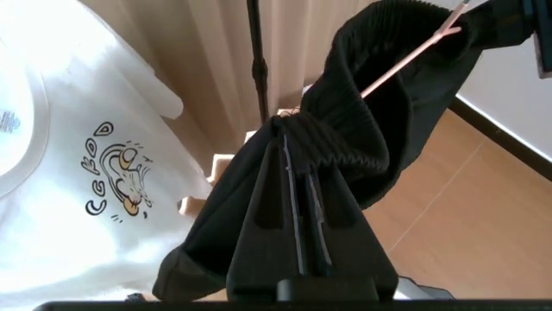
Query: does the spot at pixel column 459, row 139 exceed 0.72 metres in distance from the camera
(Y/N)
Result: Y
Query: camera distance: the spot at pixel column 317, row 38 less than the spot at pixel column 517, row 114? (Y/N)
Result: Y
Query: The spot at pixel column 507, row 241 or the spot at pixel column 116, row 150: which one is farther away from the camera? Use a full sentence.
Result: In terms of distance to the camera, between the spot at pixel column 507, row 241 and the spot at pixel column 116, row 150 the larger belongs to the spot at pixel column 507, row 241.
Query: Looking at this photo, what's the depth of the spot at pixel column 417, row 180 in m? Use a full sentence.
Result: From the lens, the spot at pixel column 417, row 180 is about 1.40 metres away.
Query: Give me the range from the camera to the spot at pixel column 138, row 195. Answer in m. Use a full sentence.
Result: Looking through the camera, the spot at pixel column 138, row 195 is about 0.60 metres away.
Query: Distance from the spot at pixel column 138, row 195 to the spot at pixel column 116, row 150 in m? Use a full sentence.
Result: Going straight from the spot at pixel column 116, row 150 to the spot at pixel column 138, row 195 covers 0.11 metres.
Query: Distance between the spot at pixel column 317, row 38 and the spot at pixel column 459, row 139 please
Answer in m. Use a full sentence.
Result: The spot at pixel column 459, row 139 lies at a distance from the spot at pixel column 317, row 38 of about 1.02 metres.
